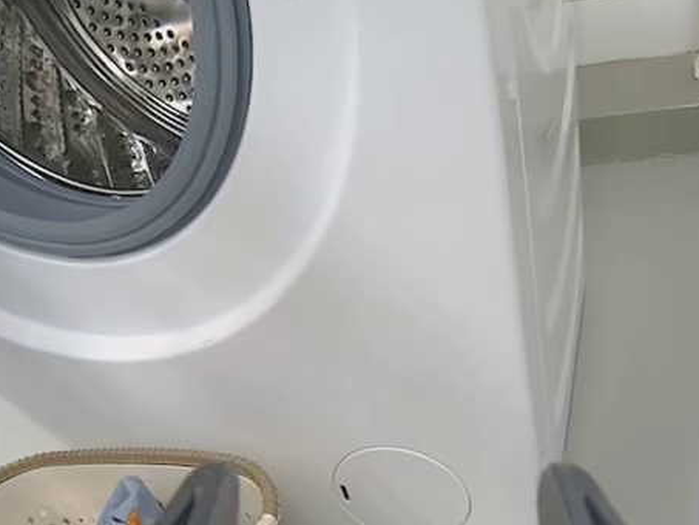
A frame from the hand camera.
Query: What's the depth to point (204, 295) in centimetres? A rough figure will do.
Result: 51 centimeters
Query: Point (406, 451) vs point (275, 115), which is nearer the lens?
Result: point (275, 115)
Query: Point (334, 522) is how far from the camera in centimetres? A rough figure will do.
Result: 58 centimeters
Query: Range to point (221, 218) in centimetres? A rough figure will do.
Result: 48 centimeters
Query: Identify the one closer to the camera: point (153, 260) or point (616, 402).
Result: point (153, 260)
Query: Distance between point (221, 218) and point (153, 260) please
(in centimetres) A rough figure will do.
Result: 7 centimeters
